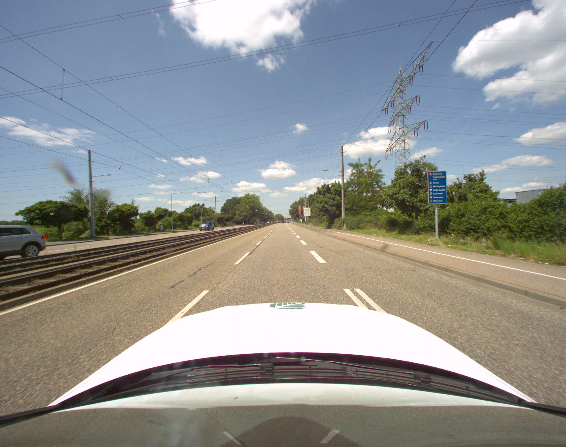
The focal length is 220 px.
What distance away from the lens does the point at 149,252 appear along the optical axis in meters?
12.4

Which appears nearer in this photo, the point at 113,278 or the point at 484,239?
the point at 113,278

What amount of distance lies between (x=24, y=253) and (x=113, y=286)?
961cm

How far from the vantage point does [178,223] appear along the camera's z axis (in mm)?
53926

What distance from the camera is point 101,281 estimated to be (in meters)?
5.90

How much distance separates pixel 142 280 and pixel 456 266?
8.84 metres

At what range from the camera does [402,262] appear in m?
7.59

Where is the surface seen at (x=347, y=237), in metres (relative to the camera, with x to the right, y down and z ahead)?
(5.26, 1.11, 17.44)

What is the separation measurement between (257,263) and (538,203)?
12.0m

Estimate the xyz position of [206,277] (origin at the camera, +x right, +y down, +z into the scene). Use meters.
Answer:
(-2.09, 1.48, 6.01)

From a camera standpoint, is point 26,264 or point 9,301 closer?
point 9,301

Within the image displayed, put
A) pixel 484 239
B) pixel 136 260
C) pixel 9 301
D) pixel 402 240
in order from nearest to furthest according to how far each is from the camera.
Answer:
1. pixel 9 301
2. pixel 136 260
3. pixel 484 239
4. pixel 402 240

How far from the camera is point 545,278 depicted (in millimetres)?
4911

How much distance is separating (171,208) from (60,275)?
45.8m

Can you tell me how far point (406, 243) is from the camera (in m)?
12.3

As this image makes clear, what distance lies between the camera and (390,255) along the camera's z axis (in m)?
9.15

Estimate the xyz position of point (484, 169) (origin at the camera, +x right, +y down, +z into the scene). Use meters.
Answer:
(25.19, -6.60, 26.75)

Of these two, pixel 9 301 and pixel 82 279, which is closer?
pixel 9 301

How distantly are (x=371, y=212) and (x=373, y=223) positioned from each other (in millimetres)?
3636

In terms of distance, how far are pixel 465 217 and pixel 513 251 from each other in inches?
183

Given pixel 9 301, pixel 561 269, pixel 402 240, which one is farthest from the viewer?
pixel 402 240

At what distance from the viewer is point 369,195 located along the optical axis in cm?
2652

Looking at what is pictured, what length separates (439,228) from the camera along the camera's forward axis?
527 inches
